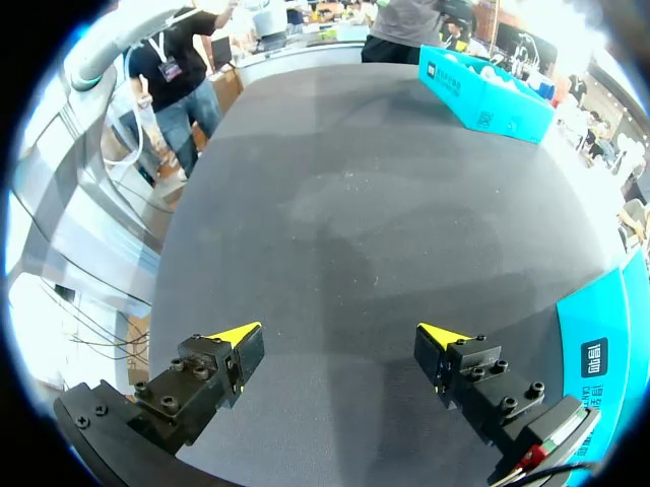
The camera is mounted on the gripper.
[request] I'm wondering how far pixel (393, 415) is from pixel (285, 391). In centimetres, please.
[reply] 12.1 cm
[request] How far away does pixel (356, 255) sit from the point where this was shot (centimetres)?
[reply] 25.9 cm
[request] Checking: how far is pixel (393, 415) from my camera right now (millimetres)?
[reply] 172 mm
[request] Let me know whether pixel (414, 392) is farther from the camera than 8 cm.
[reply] yes
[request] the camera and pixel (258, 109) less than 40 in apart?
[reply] yes
